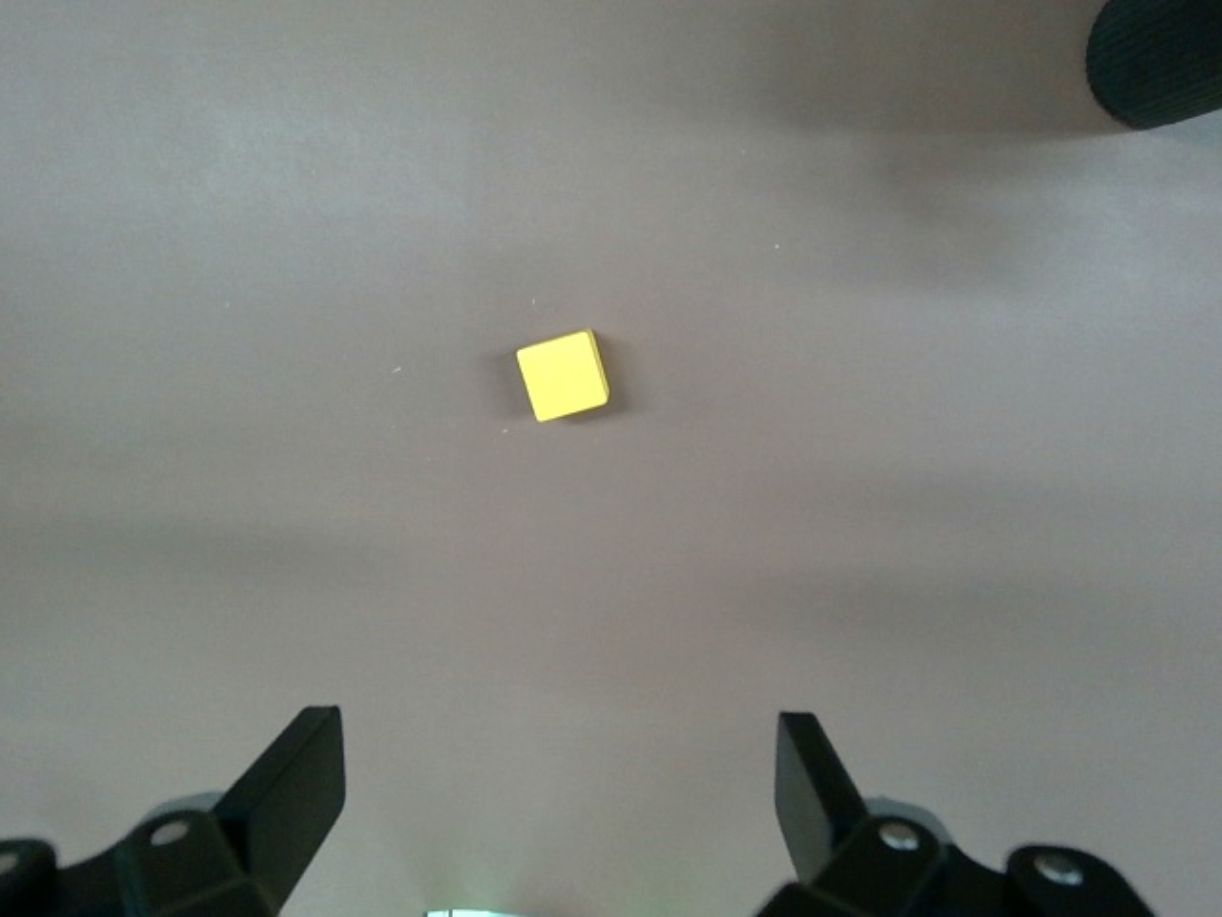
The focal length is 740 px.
Is the yellow block seen at x=562, y=371's width under 10 cm? True or false?
Answer: true
distance camera the yellow block seen at x=562, y=371
In centimetres, please. Tell me briefly.
Answer: It's 48.8 cm away.
